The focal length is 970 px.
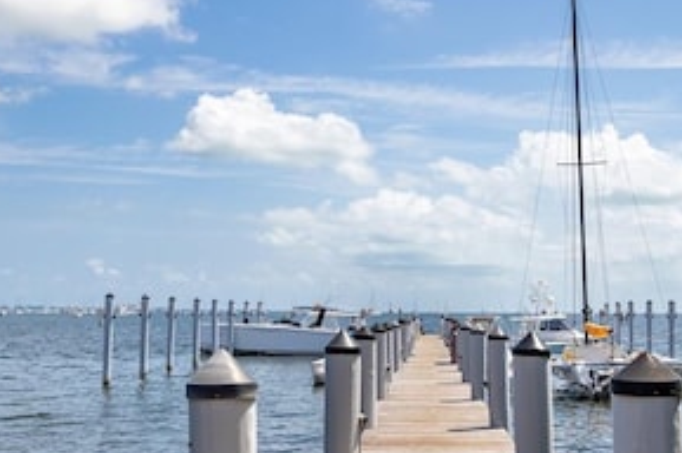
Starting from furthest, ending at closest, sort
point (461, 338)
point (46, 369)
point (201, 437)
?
point (46, 369), point (461, 338), point (201, 437)

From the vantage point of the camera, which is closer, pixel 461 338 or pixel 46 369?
pixel 461 338

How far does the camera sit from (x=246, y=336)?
53540 millimetres

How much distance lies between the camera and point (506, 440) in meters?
11.3

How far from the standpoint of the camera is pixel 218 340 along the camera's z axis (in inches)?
2156

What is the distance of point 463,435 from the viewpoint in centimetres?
1176

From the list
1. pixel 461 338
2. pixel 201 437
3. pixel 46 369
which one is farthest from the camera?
pixel 46 369

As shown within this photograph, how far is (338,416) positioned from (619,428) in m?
4.80

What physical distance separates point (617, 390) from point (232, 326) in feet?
162

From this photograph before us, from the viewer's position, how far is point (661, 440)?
4.08 m

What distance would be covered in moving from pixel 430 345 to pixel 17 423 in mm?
16636

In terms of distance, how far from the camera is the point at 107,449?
68.0 ft

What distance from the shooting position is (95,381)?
40.6 meters

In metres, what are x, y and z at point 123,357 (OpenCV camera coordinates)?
(-13.50, 8.31, 61.39)

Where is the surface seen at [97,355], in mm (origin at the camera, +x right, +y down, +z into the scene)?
(-16065, 8679, 65389)

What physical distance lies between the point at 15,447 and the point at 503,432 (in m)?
13.1

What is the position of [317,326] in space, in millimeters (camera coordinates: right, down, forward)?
(-1301, 5791, 55185)

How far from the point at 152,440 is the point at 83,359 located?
37614 mm

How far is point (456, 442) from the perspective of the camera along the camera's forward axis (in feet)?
36.6

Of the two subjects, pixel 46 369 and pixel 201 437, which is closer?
pixel 201 437

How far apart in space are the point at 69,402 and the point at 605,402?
16979mm

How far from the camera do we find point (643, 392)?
13.5ft
